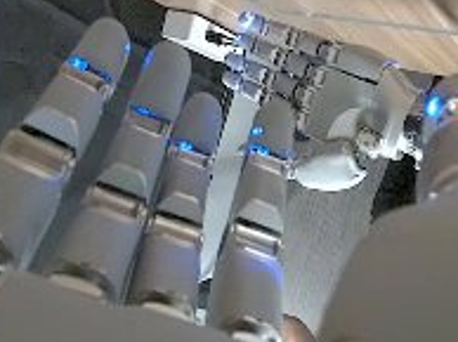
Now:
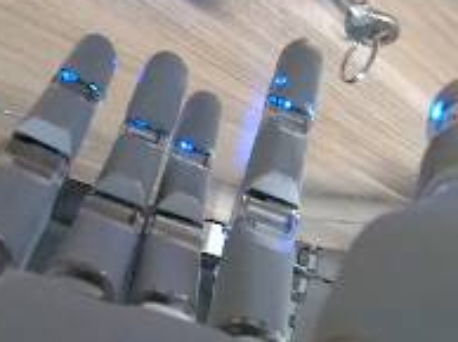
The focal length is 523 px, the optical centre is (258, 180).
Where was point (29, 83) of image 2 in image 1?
out of view
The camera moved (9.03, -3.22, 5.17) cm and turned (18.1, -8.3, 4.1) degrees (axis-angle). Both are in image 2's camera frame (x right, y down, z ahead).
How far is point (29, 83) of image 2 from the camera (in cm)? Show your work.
Same point in image 1: out of view, so can't triangulate
Depth ≈ 34.7 cm
